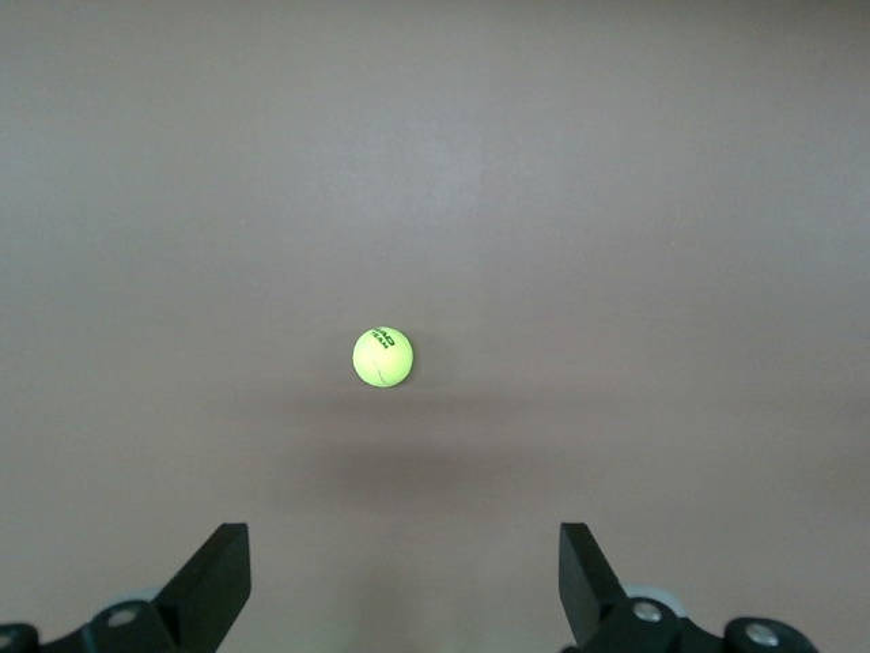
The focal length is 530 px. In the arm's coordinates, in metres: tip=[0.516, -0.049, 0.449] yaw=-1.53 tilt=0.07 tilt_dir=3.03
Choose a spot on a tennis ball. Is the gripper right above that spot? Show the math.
Tennis ball: pixel (382, 353)
Where the gripper would land: (434, 323)
Error right in the picture ≈ -0.055 m
Error up in the picture ≈ -0.022 m
Picture right, in the arm's axes = (cos(yaw), sin(yaw)) = (cos(-1.53), sin(-1.53)) = (0.041, -0.999)
Picture up, in the arm's axes = (-sin(yaw), cos(yaw)) = (0.999, 0.041)
Move = error right × picture right + error up × picture up = -0.055 × (0.041, -0.999) + (-0.022) × (0.999, 0.041) = (-0.024, 0.054) m
New position = tip + move = (0.516, -0.049) + (-0.024, 0.054) = (0.492, 0.005) m
Length of the move = √((-0.024)² + 0.054²) = 0.059 m
Lined up (within 0.02 m)? 0.059 ≥ 0.02, so no
